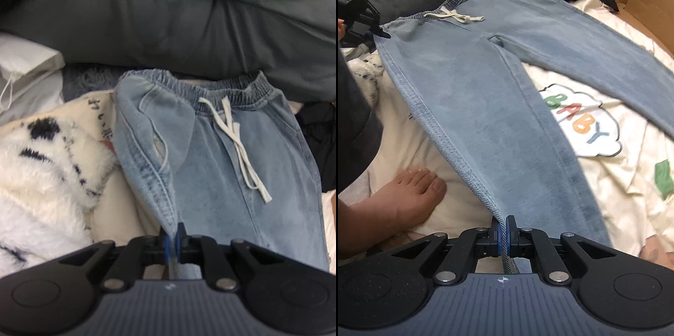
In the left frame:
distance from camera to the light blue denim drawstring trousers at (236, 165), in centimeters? Approximately 29.3 cm
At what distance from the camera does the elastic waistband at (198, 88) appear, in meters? Approximately 0.289 m
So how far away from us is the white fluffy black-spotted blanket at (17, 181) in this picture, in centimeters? Approximately 12.8 cm
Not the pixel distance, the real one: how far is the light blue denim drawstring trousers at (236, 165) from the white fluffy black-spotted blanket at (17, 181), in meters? Approximately 0.298 m
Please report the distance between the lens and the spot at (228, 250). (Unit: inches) Approximately 3.2 in
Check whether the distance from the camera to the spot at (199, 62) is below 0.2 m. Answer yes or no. No
